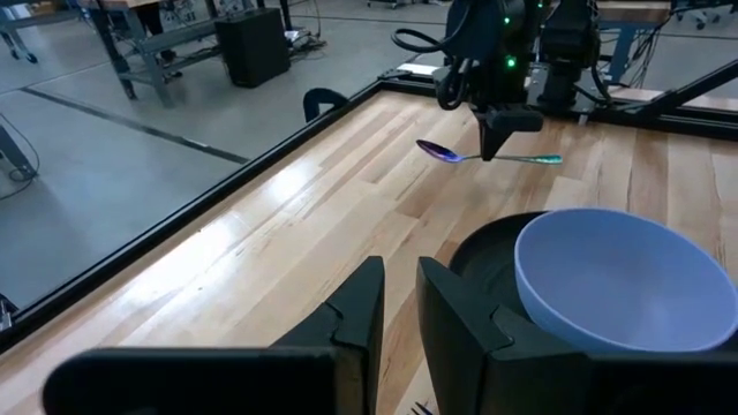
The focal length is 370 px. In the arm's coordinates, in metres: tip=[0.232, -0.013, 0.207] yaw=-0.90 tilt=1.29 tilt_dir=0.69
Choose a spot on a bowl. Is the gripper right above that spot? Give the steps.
Bowl: at (624, 288)
Going straight down, the gripper lands: below the picture
Error right in the picture ≈ 0.206 m
Error up in the picture ≈ 0.153 m
Picture right, in the arm's axes = (cos(yaw), sin(yaw)) = (cos(-0.90), sin(-0.90)) = (0.622, -0.783)
Picture up, in the arm's axes = (-sin(yaw), cos(yaw)) = (0.783, 0.622)
Move = error right * picture right + error up * picture up = 0.206 * (0.622, -0.783) + 0.153 * (0.783, 0.622) = (0.248, -0.066) m
Goal = tip + move = (0.232, -0.013) + (0.248, -0.066) = (0.480, -0.079) m
Length of the move = sqrt(0.248^2 + (-0.066)^2) = 0.257 m
Lined up (within 0.02 m)? 0.257 >= 0.02, so no
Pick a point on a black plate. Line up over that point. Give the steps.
Black plate: at (482, 259)
Going straight down, the gripper lands: below the picture
Error right in the picture ≈ 0.092 m
Error up in the picture ≈ 0.211 m
Picture right, in the arm's axes = (cos(yaw), sin(yaw)) = (cos(-0.90), sin(-0.90)) = (0.622, -0.783)
Picture up, in the arm's axes = (-sin(yaw), cos(yaw)) = (0.783, 0.622)
Move = error right * picture right + error up * picture up = 0.092 * (0.622, -0.783) + 0.211 * (0.783, 0.622) = (0.222, 0.059) m
Goal = tip + move = (0.232, -0.013) + (0.222, 0.059) = (0.454, 0.046) m
Length of the move = sqrt(0.222^2 + 0.059^2) = 0.230 m
Lined up before moving (within 0.02 m)? 0.230 >= 0.02, so no
